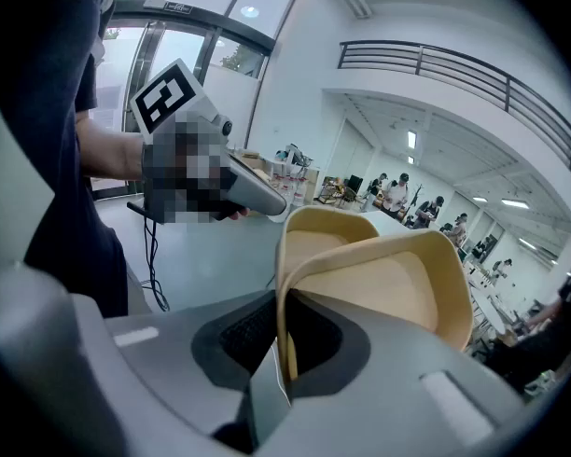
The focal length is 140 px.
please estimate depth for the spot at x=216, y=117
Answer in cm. 12.1 cm
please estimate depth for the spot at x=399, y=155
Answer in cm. 440.7 cm
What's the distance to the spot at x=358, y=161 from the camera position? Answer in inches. 195.1 in
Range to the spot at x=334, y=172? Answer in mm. 4269 mm
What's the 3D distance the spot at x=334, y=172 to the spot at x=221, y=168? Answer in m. 4.819 m
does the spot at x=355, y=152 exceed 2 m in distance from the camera yes
